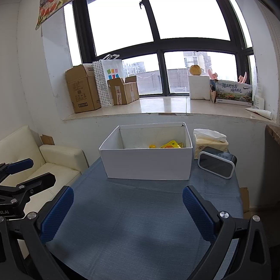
Q1. Is the blue-grey table at (129, 220) or the black speaker at (216, 165) the nearer one?
A1. The blue-grey table.

Q2. Give me the depth of the white open box at (147, 163). (in centimeters)
A2. 38.6 centimetres.

Q3. is the camera less than 90 centimetres away from the tissue pack at (210, 140)
Reply YES or NO.
A3. YES.

Q4. distance from camera to the surface at (141, 77) (centimeters)?
A4. 114.1 centimetres.

Q5. distance from camera to the surface at (177, 132) (centimeters)?
A5. 53.3 centimetres.

Q6. How far is the surface at (134, 63) from where the picture was taken (centimeters)?
A6. 108.7 centimetres.

Q7. What is the distance between the blue-grey table at (129, 220) and the white open box at (147, 163), measured point to point (centimeters)?
A7. 17.2 centimetres.

